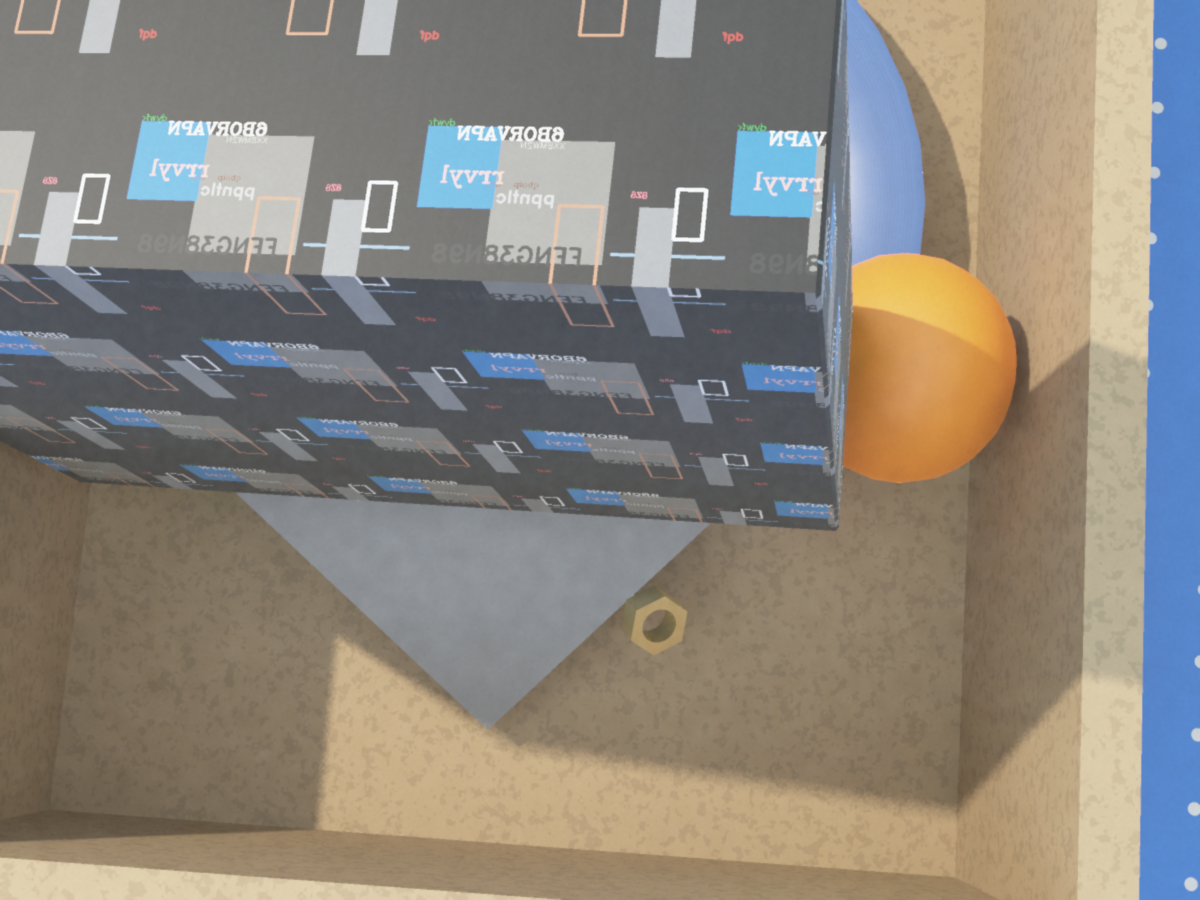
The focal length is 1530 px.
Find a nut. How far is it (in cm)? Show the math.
Pixel: (662, 631)
Edges: (626, 601), (681, 639)
Size in pixels = √((681 - 626)² + (639 - 601)²) = 67 px
True size ≈ 2.0 cm
Depth = focal length · true size / size in pixels = 1530 · 2.0 / 67 = 45.7 cm
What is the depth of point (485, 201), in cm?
24.6
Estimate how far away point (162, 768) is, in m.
0.462
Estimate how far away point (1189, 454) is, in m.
0.481
